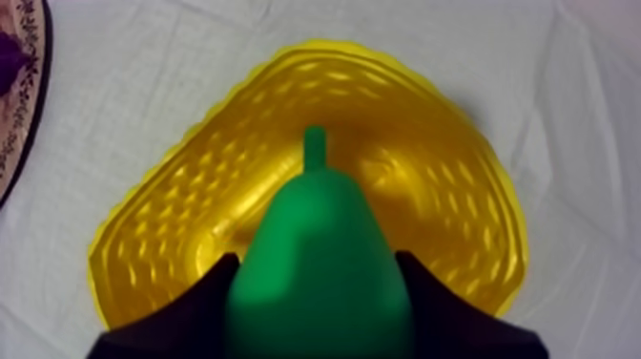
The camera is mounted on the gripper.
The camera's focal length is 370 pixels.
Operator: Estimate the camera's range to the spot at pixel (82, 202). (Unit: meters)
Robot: roughly 0.255 m
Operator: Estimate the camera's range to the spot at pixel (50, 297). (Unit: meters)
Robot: roughly 0.250 m
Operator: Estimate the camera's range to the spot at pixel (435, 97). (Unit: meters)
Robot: roughly 0.165 m
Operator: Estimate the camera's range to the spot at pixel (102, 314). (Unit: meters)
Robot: roughly 0.157 m
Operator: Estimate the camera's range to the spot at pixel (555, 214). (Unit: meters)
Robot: roughly 0.279 m
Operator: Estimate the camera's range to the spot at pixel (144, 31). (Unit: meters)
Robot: roughly 0.260 m
